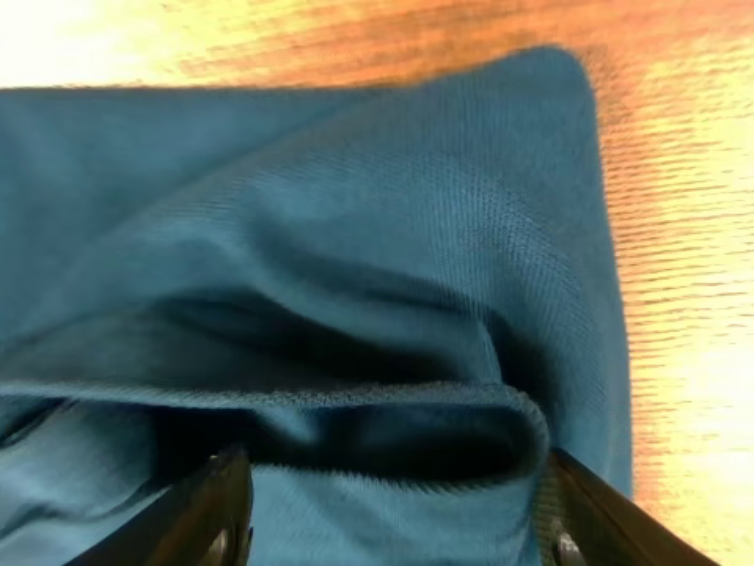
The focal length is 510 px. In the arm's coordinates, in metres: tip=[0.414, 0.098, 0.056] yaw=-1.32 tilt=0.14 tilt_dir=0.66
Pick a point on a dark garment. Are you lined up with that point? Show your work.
Dark garment: pixel (192, 301)
Going straight down, the gripper lands at: (414, 331)
Gap right in the picture ≈ -0.067 m
Gap up in the picture ≈ 0.009 m
Picture right, in the arm's axes = (cos(yaw), sin(yaw)) = (cos(-1.32), sin(-1.32)) = (0.248, -0.969)
Picture up, in the arm's axes = (-sin(yaw), cos(yaw)) = (0.969, 0.248)
Move = gap right · picture right + gap up · picture up = -0.067 · (0.248, -0.969) + 0.009 · (0.969, 0.248) = (-0.008, 0.067) m
Goal = tip + move = (0.414, 0.098) + (-0.008, 0.067) = (0.406, 0.165) m
Distance to move = √((-0.008)² + 0.067²) = 0.067 m
Lined up (within 0.02 m)? 0.067 ≥ 0.02, so no
